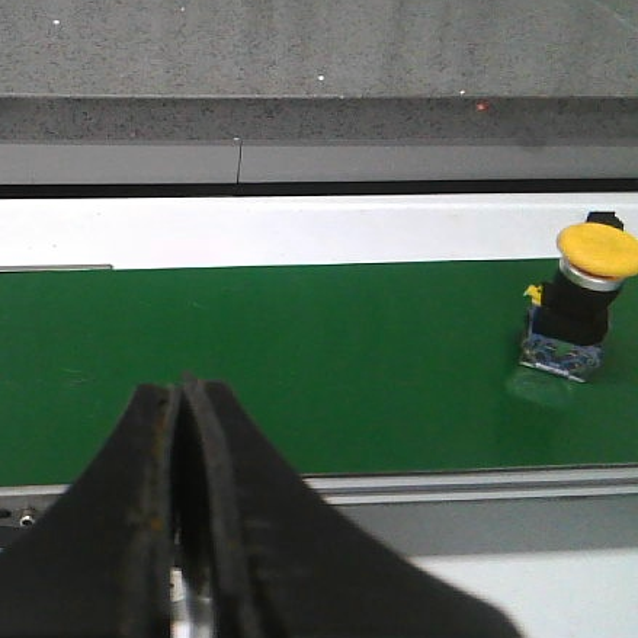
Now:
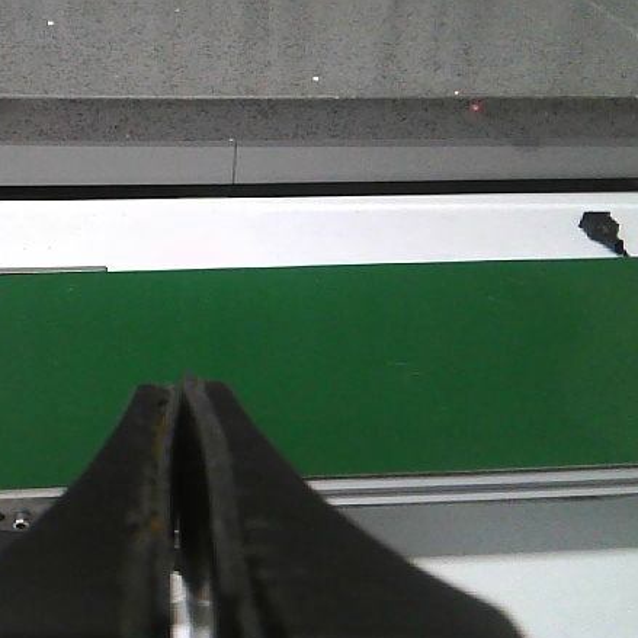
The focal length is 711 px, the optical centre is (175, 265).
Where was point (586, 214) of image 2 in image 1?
[591, 213]
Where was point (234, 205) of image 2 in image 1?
[238, 204]
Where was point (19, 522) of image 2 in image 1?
[25, 518]
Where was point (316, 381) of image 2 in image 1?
[319, 380]
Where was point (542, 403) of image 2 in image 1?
[545, 403]
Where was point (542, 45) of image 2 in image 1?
[548, 45]
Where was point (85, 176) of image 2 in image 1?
[89, 175]
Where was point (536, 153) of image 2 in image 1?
[541, 153]
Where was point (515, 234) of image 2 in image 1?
[519, 234]
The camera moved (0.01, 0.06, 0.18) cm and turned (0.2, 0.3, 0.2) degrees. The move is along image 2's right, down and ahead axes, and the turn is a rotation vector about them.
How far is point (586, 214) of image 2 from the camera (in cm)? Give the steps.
Match in image 1: (591, 213)
Lens distortion: small
Without the rotation = (591, 213) rotated by (-0.2, -0.3, -0.2) degrees = (586, 214)
Shift in x = 586 - 586 = 0 px, too small to triangulate
Estimated depth ~ 58.3 cm
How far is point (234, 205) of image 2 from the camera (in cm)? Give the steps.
Match in image 1: (238, 204)
Lens distortion: small
Without the rotation = (238, 204) rotated by (-0.2, -0.3, -0.2) degrees = (234, 206)
Shift in y = 206 - 205 = 1 px, too small to triangulate
Estimated depth ~ 61.1 cm
